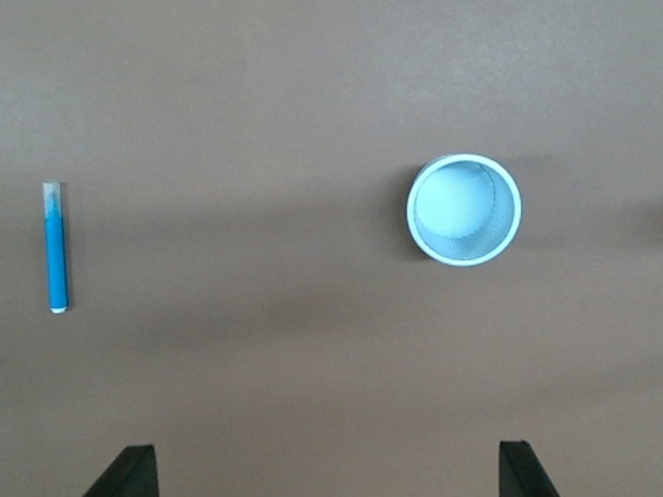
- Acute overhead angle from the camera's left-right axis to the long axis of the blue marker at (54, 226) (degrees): 89
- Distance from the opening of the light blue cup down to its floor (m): 0.091
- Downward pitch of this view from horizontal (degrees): 77
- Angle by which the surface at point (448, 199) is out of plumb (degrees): 89
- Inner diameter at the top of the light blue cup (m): 0.082
